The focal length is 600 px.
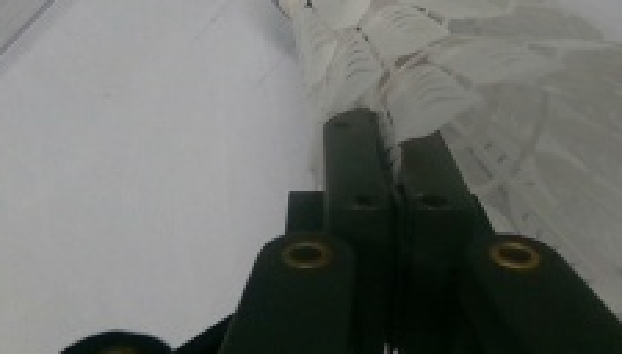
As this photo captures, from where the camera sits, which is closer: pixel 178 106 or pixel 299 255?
pixel 299 255

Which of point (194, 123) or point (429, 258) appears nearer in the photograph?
point (429, 258)

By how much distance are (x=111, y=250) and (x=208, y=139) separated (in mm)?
41

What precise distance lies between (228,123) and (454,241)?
0.11m

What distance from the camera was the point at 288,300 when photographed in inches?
2.60

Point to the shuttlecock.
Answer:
(460,51)

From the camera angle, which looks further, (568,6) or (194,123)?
(194,123)

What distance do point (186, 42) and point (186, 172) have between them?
0.04 metres

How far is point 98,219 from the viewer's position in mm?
177

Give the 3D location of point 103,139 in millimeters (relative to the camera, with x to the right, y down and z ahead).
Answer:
(-64, -12, 187)

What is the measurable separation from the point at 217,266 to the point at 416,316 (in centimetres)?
8.8

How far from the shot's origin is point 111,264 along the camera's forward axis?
0.17 meters

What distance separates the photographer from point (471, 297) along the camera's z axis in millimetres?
70

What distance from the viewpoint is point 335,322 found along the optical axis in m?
0.06

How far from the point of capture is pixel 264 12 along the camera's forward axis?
186 millimetres

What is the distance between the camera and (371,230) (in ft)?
0.26

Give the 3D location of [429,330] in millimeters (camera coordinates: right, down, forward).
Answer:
(16, 20, 81)

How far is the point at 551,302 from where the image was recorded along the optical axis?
0.06m
